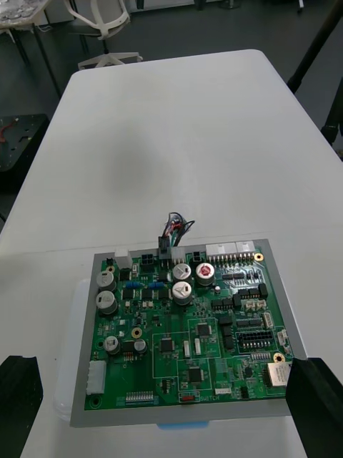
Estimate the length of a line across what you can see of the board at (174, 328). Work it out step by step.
Actual size ~ 17.1 cm
Endpoints: (93, 335), (282, 321)
Size in pixels = sqrt((282 - 93)**2 + (335 - 321)**2) = 190 px
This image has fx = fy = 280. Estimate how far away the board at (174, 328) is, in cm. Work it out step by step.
Distance = focal length * actual size / size in pixels = 280 * 17.1 / 190 = 25.2 cm
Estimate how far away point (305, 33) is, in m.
3.213
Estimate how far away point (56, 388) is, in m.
0.270
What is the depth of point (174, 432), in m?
0.323
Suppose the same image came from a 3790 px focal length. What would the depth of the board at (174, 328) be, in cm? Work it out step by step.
Distance = focal length * actual size / size in pixels = 3790 * 17.1 / 190 = 341.1 cm
